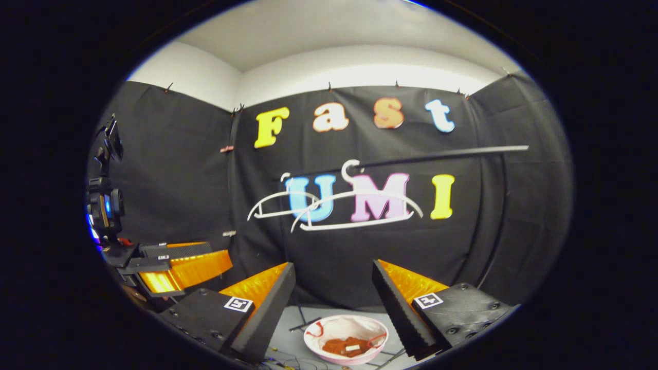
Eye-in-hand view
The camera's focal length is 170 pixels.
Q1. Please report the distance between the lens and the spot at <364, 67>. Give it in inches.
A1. Close to 46.7 inches.

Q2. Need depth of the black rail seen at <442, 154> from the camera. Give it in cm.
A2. Its depth is about 24.8 centimeters.

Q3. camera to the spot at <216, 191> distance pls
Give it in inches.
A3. Depth: 37.4 inches.

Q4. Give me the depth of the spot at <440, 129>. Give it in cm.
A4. About 84.0 centimeters.

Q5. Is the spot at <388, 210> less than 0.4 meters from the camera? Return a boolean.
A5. False

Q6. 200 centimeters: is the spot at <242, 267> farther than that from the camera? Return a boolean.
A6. False

